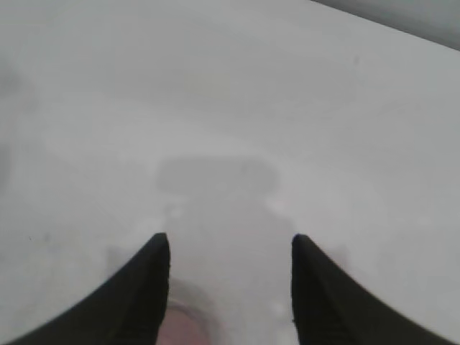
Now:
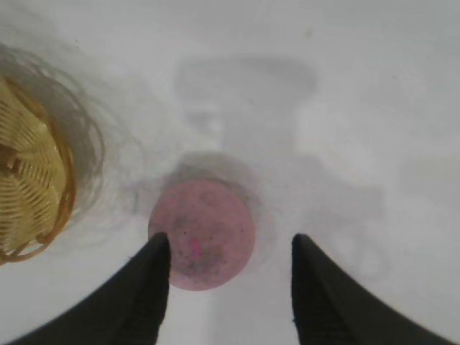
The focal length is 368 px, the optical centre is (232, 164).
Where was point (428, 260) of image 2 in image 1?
out of view
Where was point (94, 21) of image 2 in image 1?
[52, 167]
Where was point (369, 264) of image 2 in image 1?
out of view
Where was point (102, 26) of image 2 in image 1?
[59, 170]
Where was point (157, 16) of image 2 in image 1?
[108, 158]
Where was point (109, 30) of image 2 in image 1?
[66, 173]
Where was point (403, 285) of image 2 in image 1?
out of view
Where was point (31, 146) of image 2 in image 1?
out of view
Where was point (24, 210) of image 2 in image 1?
out of view
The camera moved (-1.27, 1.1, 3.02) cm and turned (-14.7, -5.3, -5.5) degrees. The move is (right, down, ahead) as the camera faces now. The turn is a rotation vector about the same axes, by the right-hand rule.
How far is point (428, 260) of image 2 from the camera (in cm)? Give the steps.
Same point in image 1: out of view, so can't triangulate
Depth ≈ 21.8 cm
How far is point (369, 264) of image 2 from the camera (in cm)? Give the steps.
Same point in image 1: out of view, so can't triangulate
Depth ≈ 22.0 cm
